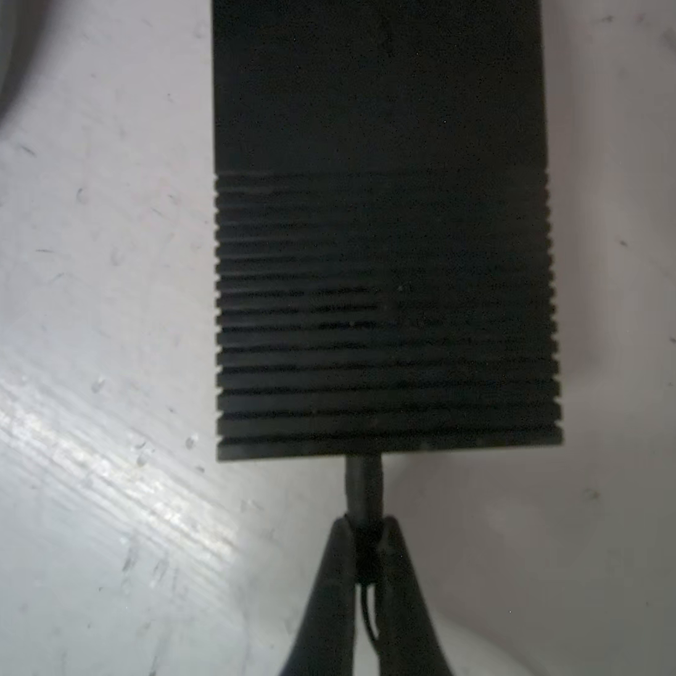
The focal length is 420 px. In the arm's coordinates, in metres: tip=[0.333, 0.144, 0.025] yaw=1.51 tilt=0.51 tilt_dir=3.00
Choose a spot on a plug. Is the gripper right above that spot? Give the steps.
Plug: pixel (366, 486)
Going straight down, the gripper lands at: (359, 509)
Offset right in the image ≈ 0.000 m
Offset up in the image ≈ 0.014 m
Image right, in the arm's axes = (cos(yaw), sin(yaw)) = (cos(1.51), sin(1.51)) = (0.061, 0.998)
Image up, in the arm's axes = (-sin(yaw), cos(yaw)) = (-0.998, 0.061)
Move = offset right × image right + offset up × image up = 0.000 × (0.061, 0.998) + 0.014 × (-0.998, 0.061) = (-0.014, 0.001) m
New position = tip + move = (0.333, 0.144) + (-0.014, 0.001) = (0.319, 0.145) m
Length of the move = √((-0.014)² + 0.001²) = 0.014 m
Lined up (within 0.02 m)? 0.014 < 0.02, so yes
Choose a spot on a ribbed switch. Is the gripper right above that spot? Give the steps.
Ribbed switch: pixel (384, 258)
Going straight down, the gripper lands at: (359, 509)
Offset right in the image ≈ 0.003 m
Offset up in the image ≈ 0.058 m
Image right, in the arm's axes = (cos(yaw), sin(yaw)) = (cos(1.51), sin(1.51)) = (0.061, 0.998)
Image up, in the arm's axes = (-sin(yaw), cos(yaw)) = (-0.998, 0.061)
Move = offset right × image right + offset up × image up = 0.003 × (0.061, 0.998) + 0.058 × (-0.998, 0.061) = (-0.058, 0.007) m
New position = tip + move = (0.333, 0.144) + (-0.058, 0.007) = (0.275, 0.151) m
Length of the move = √((-0.058)² + 0.007²) = 0.058 m
Lined up (within 0.02 m)? 0.058 ≥ 0.02, so no
